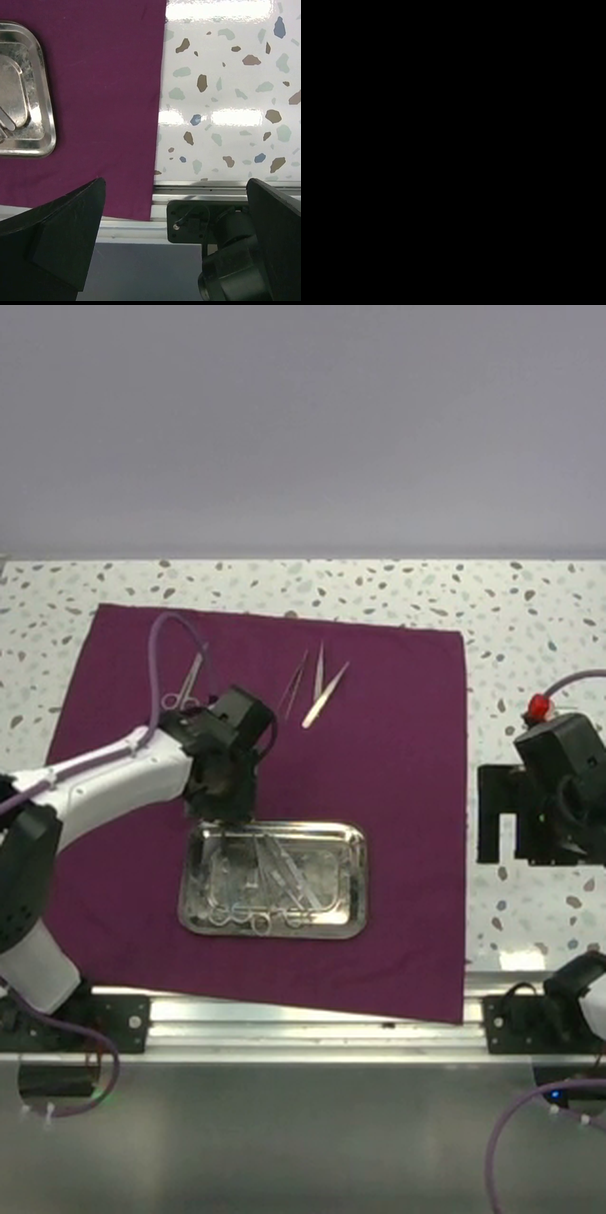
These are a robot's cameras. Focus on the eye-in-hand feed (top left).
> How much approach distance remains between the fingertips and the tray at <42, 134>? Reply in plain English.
The fingertips would draw level with the tray at <42, 134> after a forward move of 5.7in.
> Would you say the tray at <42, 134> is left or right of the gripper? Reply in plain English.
Aligning the TCP with the tray at <42, 134> requires a shift to the left.
